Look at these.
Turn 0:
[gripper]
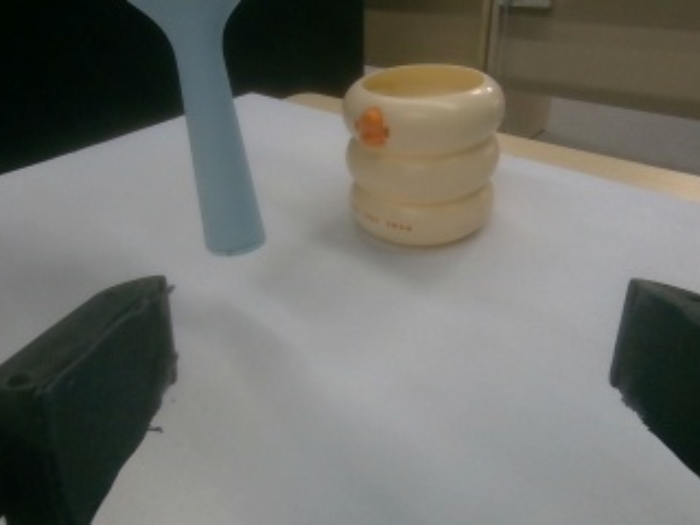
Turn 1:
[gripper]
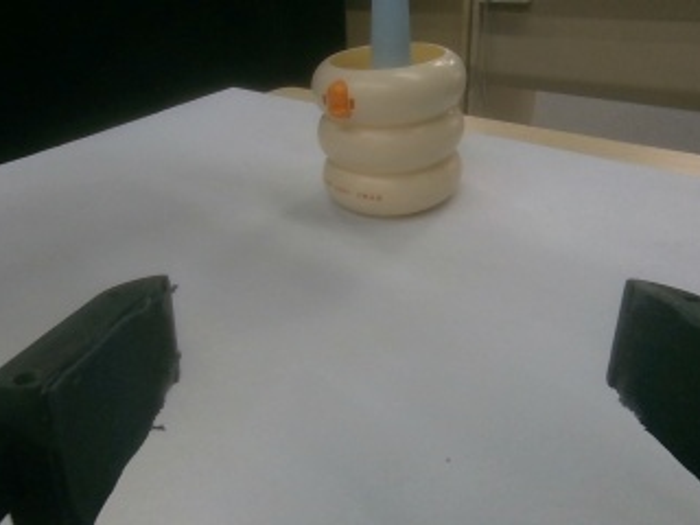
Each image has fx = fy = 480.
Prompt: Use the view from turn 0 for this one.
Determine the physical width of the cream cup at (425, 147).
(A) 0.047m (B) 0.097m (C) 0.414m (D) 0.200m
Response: B

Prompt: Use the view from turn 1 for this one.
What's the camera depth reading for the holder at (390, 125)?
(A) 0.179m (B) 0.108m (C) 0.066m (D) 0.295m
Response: D

